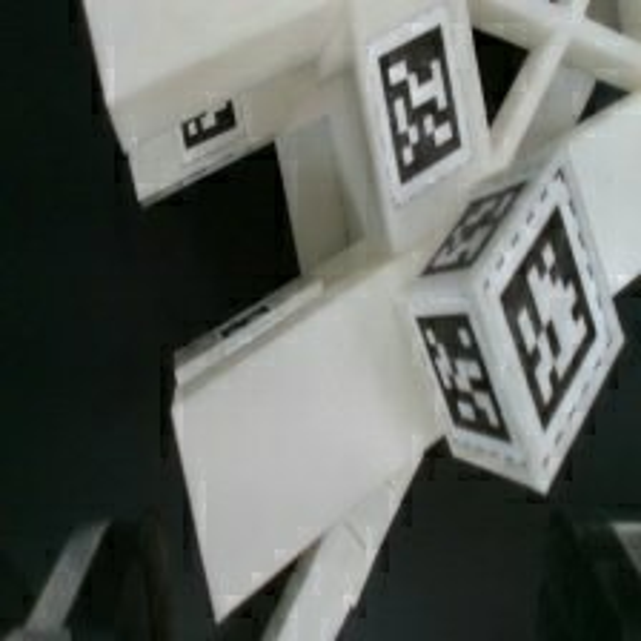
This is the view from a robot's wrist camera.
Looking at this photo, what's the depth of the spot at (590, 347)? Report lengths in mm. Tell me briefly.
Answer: The depth of the spot at (590, 347) is 99 mm.
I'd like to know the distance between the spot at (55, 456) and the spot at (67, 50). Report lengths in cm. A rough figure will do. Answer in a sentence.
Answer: The actual distance between the spot at (55, 456) and the spot at (67, 50) is close to 12 cm.
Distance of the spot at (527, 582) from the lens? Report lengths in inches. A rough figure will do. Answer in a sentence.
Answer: The camera sees the spot at (527, 582) at a depth of 9 in.
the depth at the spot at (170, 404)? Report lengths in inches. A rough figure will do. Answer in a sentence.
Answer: In this image, the depth of the spot at (170, 404) is roughly 9 in.
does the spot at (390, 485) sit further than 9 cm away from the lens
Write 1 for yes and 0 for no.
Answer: 1
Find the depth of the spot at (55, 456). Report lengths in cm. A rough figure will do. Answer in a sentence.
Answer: From the lens, the spot at (55, 456) is about 23 cm away.
